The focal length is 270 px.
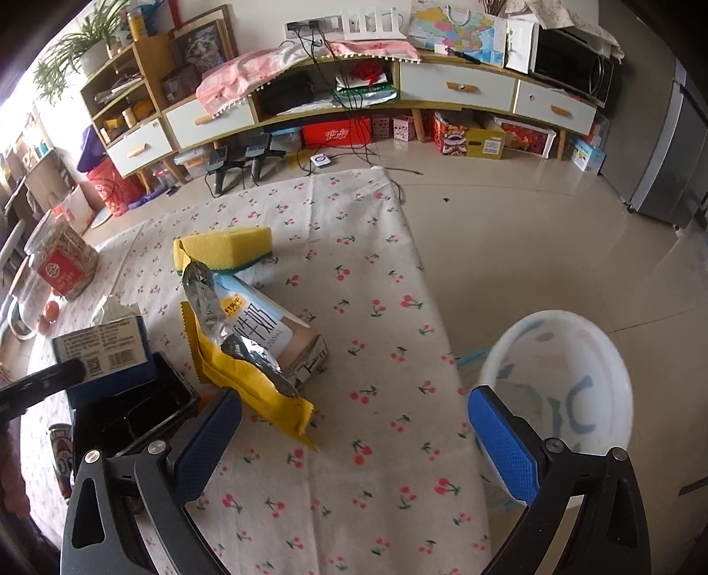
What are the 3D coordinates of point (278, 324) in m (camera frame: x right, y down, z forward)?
(-0.052, 0.009, 0.180)

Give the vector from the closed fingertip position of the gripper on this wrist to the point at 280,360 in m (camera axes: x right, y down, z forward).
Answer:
(-0.049, -0.005, 0.038)

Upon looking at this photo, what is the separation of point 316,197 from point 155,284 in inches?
8.84

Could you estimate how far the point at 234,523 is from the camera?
14.1cm

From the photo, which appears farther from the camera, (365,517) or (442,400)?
(442,400)

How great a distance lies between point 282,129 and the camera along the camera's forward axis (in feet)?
2.90

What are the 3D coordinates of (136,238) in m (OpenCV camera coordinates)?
(-0.344, -0.114, 0.315)

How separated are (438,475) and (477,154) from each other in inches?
43.96

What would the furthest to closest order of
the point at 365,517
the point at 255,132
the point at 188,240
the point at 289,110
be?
the point at 255,132
the point at 289,110
the point at 188,240
the point at 365,517

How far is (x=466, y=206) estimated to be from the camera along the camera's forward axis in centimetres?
73.9

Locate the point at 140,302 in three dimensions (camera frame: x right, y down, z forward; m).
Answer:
(-0.261, -0.010, 0.256)

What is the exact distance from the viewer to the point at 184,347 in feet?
0.72

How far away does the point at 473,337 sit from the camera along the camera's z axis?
532mm

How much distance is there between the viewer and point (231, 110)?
73.6 cm

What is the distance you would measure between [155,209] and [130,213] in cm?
25.0

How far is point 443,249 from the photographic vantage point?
655 millimetres

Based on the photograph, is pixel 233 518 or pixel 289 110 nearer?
pixel 233 518

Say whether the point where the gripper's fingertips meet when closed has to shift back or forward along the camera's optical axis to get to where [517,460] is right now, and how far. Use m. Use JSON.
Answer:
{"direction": "back", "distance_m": 0.066}

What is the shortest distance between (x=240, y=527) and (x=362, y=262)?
24.9cm

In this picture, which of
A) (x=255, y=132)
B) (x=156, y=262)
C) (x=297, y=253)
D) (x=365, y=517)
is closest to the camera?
(x=365, y=517)

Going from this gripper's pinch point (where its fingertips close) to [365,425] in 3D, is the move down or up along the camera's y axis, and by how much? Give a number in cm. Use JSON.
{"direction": "down", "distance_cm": 4.2}

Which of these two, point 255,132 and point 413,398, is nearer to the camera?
point 413,398

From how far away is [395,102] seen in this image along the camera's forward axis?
30.50 inches

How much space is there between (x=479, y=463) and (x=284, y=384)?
14.7cm

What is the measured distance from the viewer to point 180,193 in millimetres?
980

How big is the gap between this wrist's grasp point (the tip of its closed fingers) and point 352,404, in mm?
64

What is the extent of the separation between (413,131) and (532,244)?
677mm
